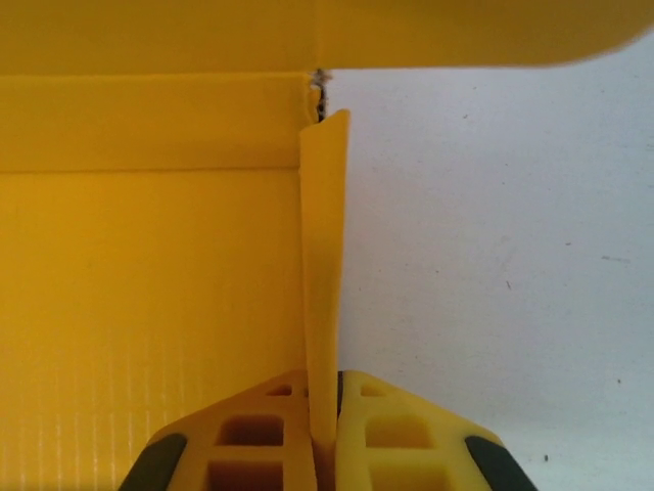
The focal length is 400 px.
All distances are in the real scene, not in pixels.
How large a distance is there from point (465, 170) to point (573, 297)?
46 millimetres

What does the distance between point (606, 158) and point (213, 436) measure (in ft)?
0.385

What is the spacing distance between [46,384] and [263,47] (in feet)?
0.329

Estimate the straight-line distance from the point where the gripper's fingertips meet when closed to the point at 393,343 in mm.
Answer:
23

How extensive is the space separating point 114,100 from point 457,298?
99 millimetres

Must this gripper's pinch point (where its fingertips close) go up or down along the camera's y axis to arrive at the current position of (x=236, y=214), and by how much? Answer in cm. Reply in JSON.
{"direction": "up", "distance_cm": 4.3}

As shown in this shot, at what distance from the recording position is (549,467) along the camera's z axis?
108mm

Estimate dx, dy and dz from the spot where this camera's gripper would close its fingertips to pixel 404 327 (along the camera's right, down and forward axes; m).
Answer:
(0.019, -0.014, 0.013)

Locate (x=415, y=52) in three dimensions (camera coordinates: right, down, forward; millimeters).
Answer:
(23, -51, 105)

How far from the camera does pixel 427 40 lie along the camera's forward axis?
10.4 centimetres

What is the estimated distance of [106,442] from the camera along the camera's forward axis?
0.332ft

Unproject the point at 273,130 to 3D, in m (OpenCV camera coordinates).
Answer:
(-0.014, -0.028, 0.098)

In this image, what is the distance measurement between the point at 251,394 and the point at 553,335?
82 millimetres

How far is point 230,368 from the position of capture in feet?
0.332

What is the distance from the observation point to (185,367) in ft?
0.331

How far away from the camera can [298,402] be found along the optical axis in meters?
0.075

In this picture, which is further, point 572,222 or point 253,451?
point 572,222

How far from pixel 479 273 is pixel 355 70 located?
0.209 feet

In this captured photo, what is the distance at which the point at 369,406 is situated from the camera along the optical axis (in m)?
0.074

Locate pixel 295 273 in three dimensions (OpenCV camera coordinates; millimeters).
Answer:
(-8, 7, 101)

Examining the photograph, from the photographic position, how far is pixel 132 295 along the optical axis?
3.95 inches

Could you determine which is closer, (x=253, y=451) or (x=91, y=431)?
(x=253, y=451)

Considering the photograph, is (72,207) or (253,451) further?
(72,207)

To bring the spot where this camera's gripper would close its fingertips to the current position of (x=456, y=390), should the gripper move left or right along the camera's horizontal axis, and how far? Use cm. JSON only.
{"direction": "right", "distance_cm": 3.3}

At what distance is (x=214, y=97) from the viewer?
0.096m
